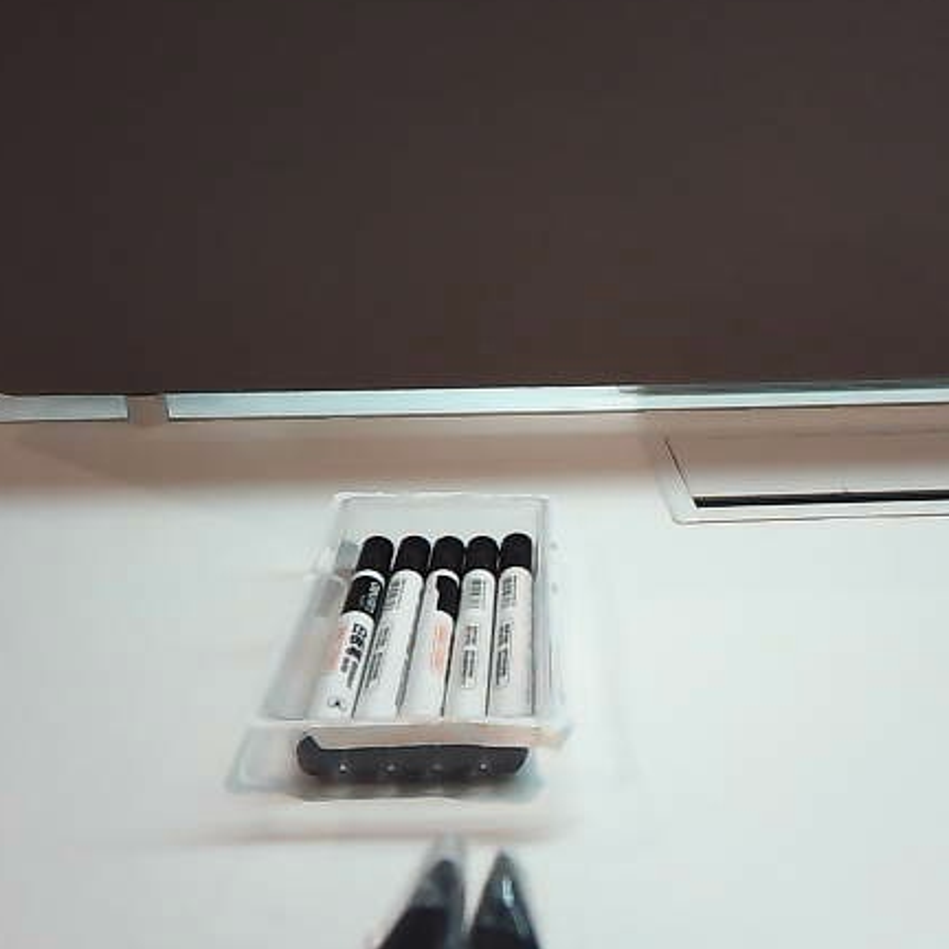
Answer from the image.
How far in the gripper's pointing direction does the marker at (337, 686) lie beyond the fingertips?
21.6 centimeters
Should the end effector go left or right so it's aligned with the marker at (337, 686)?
left
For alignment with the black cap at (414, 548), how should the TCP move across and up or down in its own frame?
left: 6.4 centimeters, down: 16.0 centimeters
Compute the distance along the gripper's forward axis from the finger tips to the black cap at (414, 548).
31.9 centimeters
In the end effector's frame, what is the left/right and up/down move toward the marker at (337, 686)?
left: 7.6 centimeters, down: 15.5 centimeters
